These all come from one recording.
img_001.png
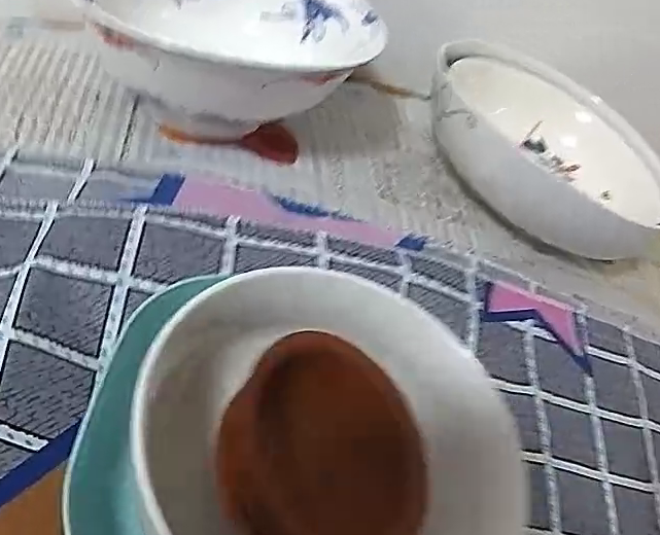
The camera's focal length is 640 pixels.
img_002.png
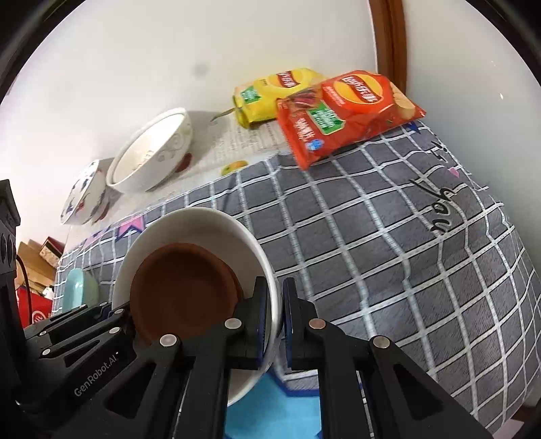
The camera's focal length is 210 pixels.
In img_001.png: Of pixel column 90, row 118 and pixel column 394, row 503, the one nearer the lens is pixel column 394, row 503.
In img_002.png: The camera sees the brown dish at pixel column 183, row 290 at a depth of 12.6 centimetres.
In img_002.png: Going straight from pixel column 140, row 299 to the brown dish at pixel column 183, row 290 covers 3.1 centimetres.
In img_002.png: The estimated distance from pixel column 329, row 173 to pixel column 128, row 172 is 38.1 centimetres.
